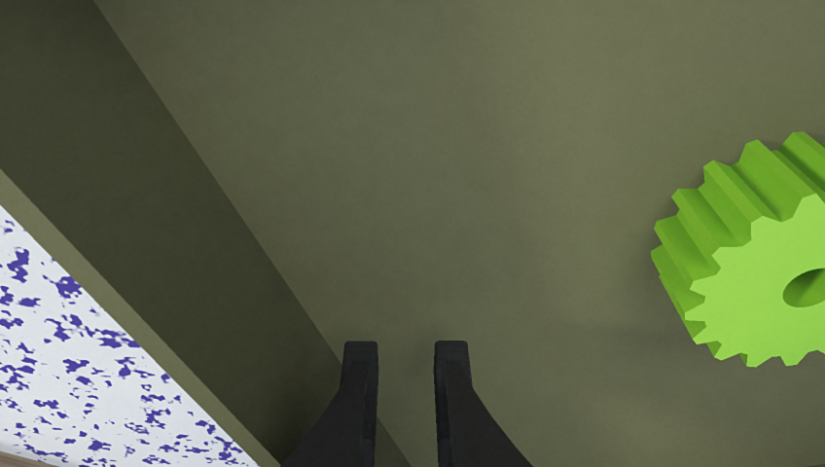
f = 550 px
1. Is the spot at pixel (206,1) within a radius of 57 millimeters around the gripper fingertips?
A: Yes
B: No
B: No
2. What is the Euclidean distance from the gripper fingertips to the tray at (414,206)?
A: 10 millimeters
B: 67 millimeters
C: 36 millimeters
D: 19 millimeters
C: 36 millimeters
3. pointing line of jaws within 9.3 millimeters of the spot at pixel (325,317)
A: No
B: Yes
A: No
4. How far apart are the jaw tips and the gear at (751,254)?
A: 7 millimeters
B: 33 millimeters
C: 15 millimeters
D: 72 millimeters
D: 72 millimeters
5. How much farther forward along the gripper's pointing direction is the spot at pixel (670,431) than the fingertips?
11 millimeters.
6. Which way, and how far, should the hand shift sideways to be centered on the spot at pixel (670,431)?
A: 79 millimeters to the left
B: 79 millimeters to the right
B: 79 millimeters to the right
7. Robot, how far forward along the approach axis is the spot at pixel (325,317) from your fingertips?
12 millimeters.
